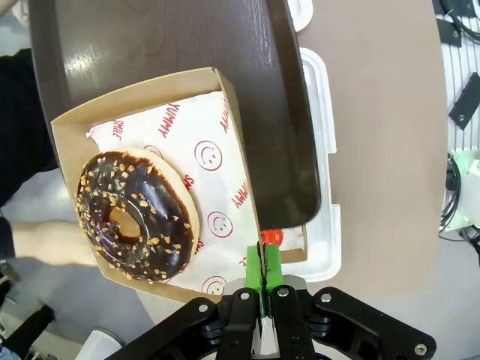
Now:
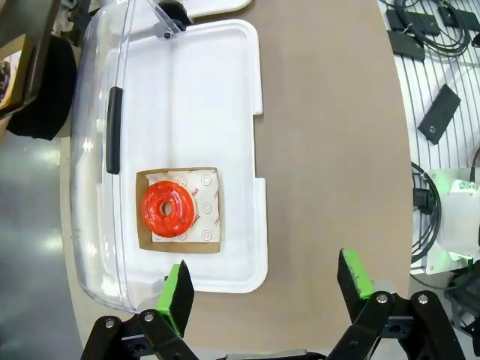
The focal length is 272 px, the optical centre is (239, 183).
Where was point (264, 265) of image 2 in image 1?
[339, 260]
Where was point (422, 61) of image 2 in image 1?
[458, 49]
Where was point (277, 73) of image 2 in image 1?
[345, 104]
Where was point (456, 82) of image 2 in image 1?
out of view
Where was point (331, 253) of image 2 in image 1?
[384, 242]
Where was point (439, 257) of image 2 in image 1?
[456, 219]
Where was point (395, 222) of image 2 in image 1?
[430, 216]
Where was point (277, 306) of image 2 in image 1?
[345, 279]
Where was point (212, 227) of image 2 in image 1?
[298, 239]
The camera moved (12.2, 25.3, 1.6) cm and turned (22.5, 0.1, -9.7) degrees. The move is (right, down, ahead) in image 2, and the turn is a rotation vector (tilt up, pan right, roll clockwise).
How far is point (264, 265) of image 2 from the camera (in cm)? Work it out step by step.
In image 1: (339, 260)
Lens distortion: too large to triangulate
Depth by eye ≈ 39.9 cm
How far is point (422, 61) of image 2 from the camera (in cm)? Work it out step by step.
In image 1: (458, 49)
Lens distortion: too large to triangulate
Depth by eye ≈ 50.7 cm
